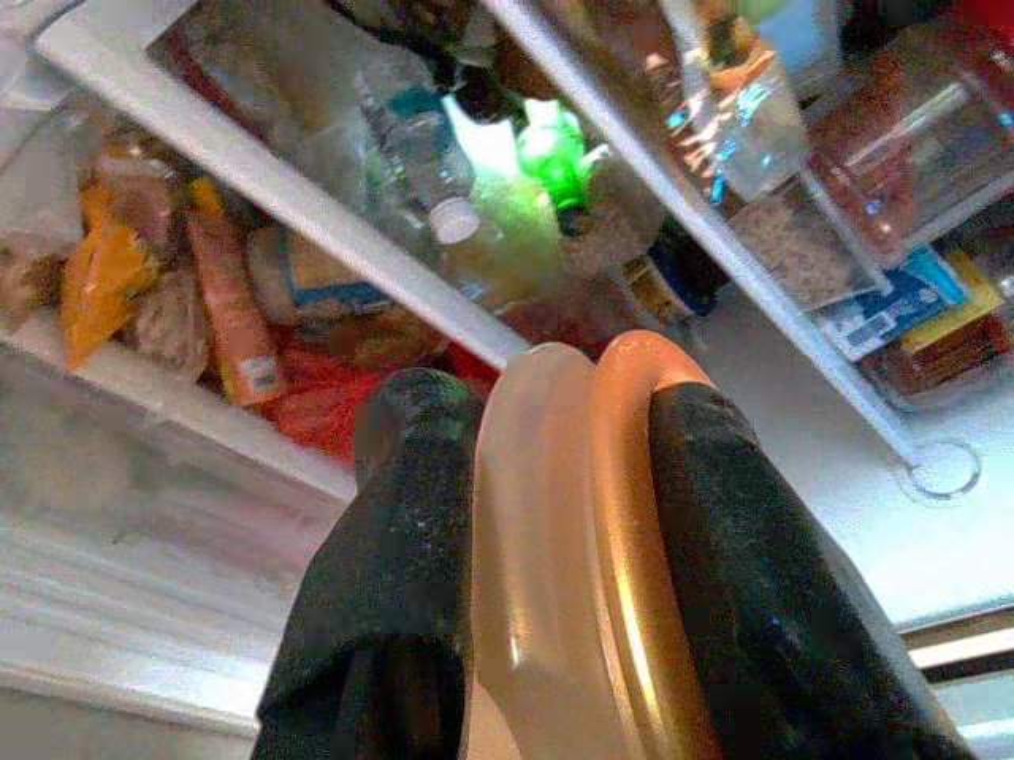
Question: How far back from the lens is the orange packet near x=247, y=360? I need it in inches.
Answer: 18.8

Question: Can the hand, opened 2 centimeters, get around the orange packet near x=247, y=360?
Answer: no

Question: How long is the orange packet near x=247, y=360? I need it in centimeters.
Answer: 14.3

